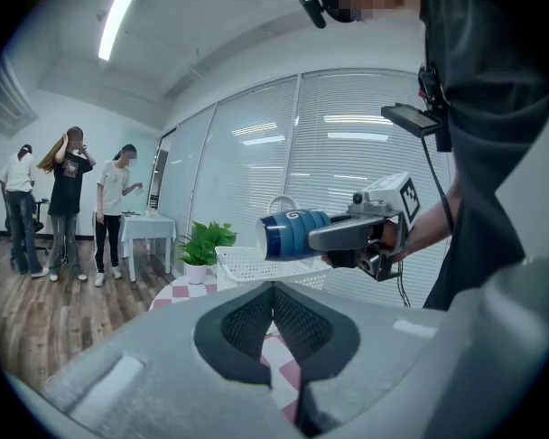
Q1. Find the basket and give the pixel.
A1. (x=260, y=269)

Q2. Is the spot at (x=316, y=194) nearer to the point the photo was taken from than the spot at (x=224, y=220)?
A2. Yes.

